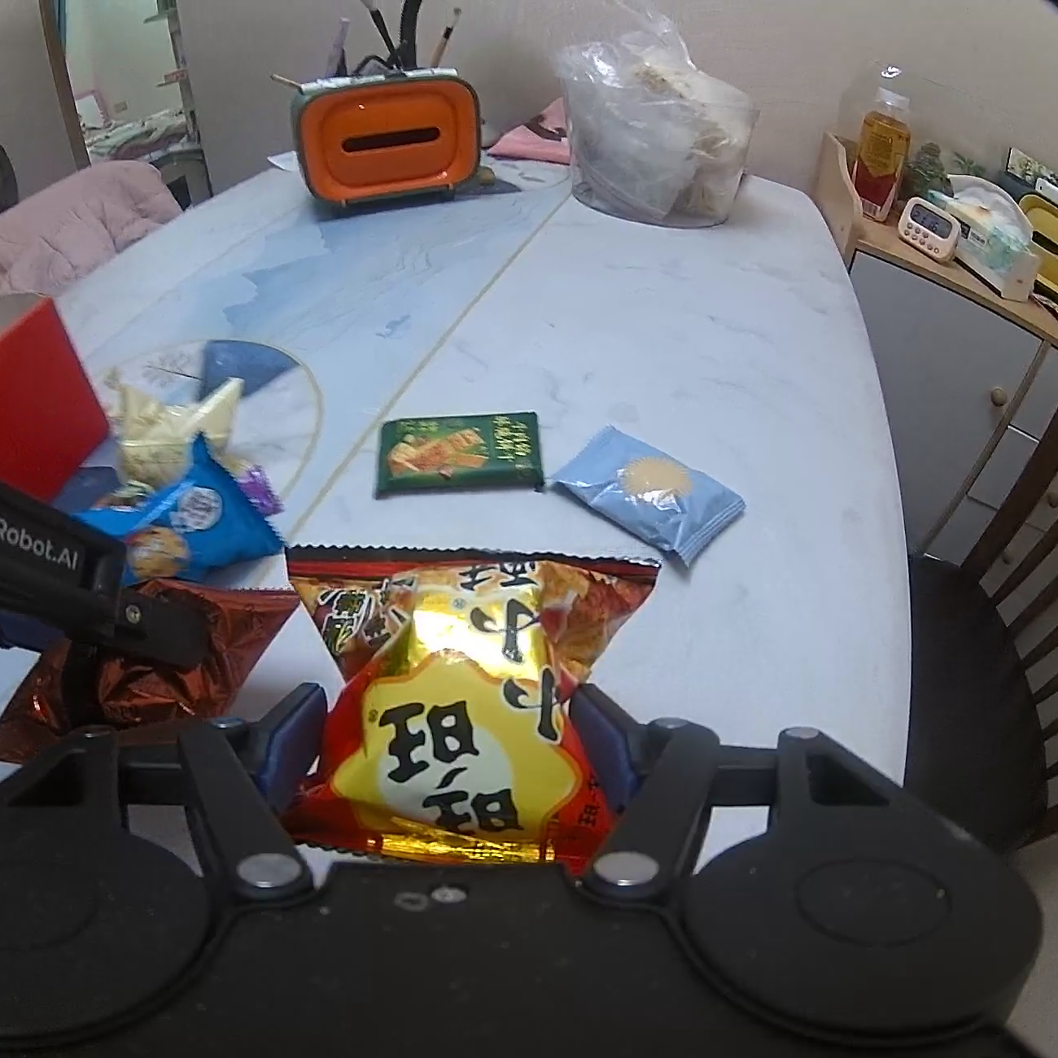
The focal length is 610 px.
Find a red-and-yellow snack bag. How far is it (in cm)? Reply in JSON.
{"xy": [456, 717], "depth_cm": 11.0}
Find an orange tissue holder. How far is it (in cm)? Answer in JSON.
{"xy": [386, 147], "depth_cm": 51.2}
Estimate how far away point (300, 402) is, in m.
0.357
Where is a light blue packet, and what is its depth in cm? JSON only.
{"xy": [651, 497], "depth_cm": 27.2}
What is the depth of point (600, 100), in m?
0.465
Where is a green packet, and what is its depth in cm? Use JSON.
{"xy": [460, 452], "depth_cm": 30.2}
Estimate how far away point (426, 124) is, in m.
0.500
